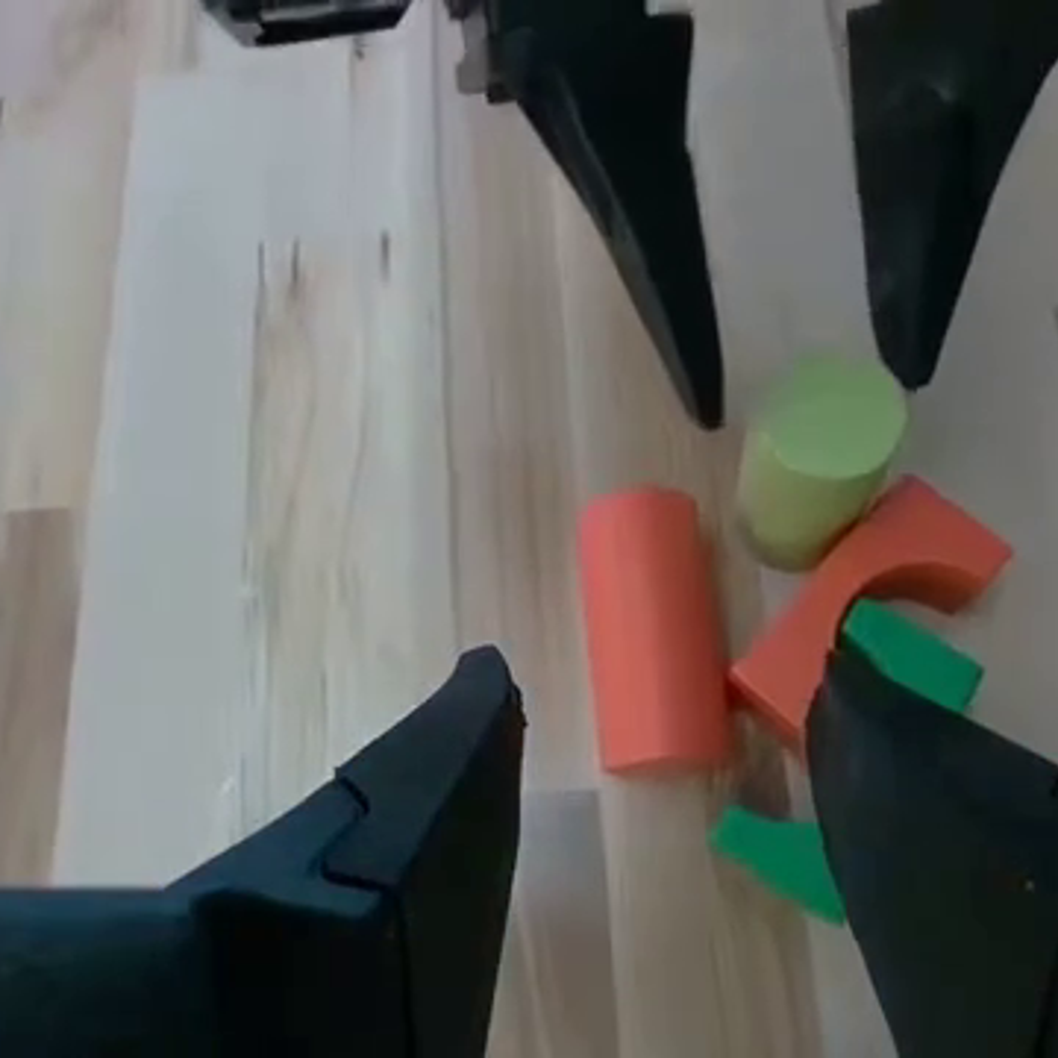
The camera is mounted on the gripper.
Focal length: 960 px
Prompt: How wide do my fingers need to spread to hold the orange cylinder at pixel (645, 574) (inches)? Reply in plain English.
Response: The breadth of the orange cylinder at pixel (645, 574) is about 1.2 inches.

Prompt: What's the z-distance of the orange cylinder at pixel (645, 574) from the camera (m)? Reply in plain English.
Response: From where the picture was taken, the orange cylinder at pixel (645, 574) is about 0.209 metres away.

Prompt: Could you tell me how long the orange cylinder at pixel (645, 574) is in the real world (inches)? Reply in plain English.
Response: The estimated length of the orange cylinder at pixel (645, 574) is 2.4 inches.

